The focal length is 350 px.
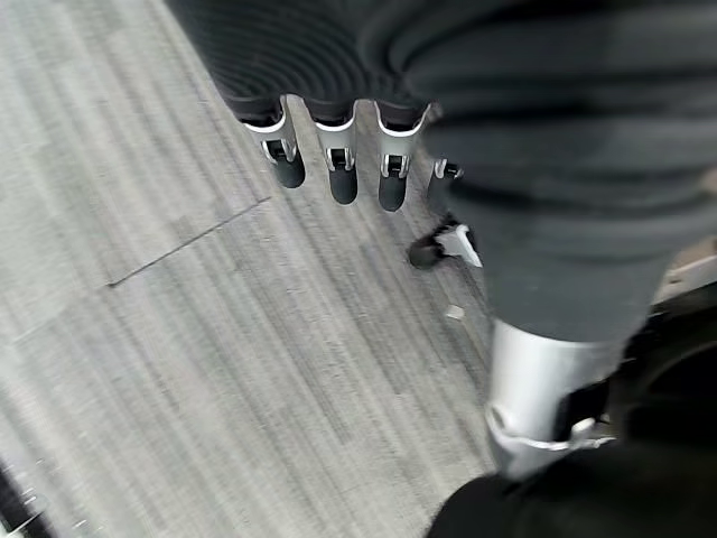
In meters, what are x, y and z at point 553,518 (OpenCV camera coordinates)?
(0.057, 0.070, 0.107)

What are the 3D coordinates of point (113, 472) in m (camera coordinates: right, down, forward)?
(-0.465, 0.338, 0.647)

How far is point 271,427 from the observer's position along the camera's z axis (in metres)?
0.64

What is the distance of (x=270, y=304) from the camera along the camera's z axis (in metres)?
0.62

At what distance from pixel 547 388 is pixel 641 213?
6.0cm

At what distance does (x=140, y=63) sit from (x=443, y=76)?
0.74 metres

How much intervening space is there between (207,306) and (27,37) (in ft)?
1.80

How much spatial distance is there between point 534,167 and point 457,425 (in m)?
0.64

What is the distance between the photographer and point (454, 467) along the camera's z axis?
0.64m

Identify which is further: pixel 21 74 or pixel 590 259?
pixel 21 74

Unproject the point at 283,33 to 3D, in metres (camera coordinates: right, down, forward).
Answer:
(-0.014, -0.045, 0.062)

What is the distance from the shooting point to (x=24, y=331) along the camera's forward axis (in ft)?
2.05

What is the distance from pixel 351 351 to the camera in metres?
0.62

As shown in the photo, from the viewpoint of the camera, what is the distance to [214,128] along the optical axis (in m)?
0.59

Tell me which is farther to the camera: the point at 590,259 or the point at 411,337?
the point at 411,337

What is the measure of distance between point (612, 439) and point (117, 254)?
72.1cm

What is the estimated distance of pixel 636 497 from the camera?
0.10 m

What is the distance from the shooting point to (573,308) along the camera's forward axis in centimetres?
8.2

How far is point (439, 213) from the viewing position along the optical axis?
595mm

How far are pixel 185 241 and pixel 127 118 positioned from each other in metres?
0.22
